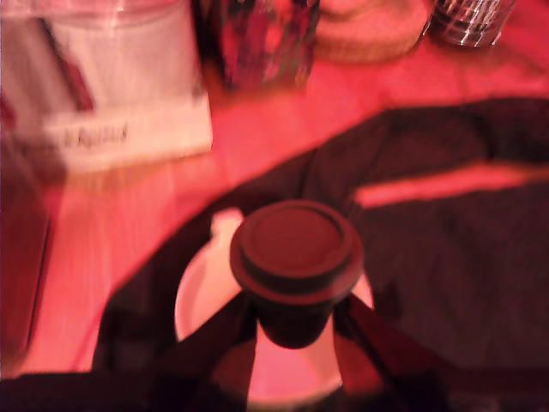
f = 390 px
Does the surface at (254,47) appear closer to the camera than the cup at (199,296) in this picture?
a) Yes b) No
=> b
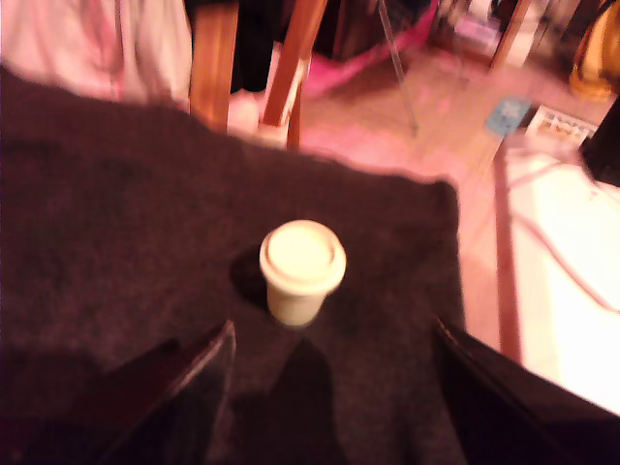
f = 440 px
Does the cream-white capsule at (301,270) appear closer to the camera than the surface at (407,160) in this picture?
a) No b) Yes
=> b
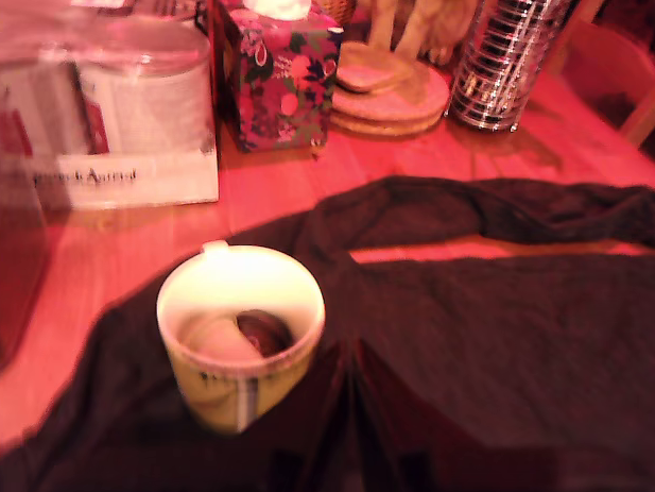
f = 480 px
Does the cup at (236,397) appear closer to the camera than the blanket at (496,352) in this picture?
a) Yes b) No
=> a
